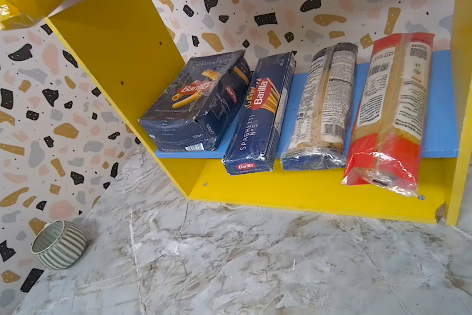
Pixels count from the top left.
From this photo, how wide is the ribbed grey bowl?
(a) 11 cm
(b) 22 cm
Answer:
(a)
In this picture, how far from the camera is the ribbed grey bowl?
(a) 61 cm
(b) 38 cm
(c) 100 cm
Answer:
(a)
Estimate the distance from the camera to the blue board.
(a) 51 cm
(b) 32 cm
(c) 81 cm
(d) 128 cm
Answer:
(b)
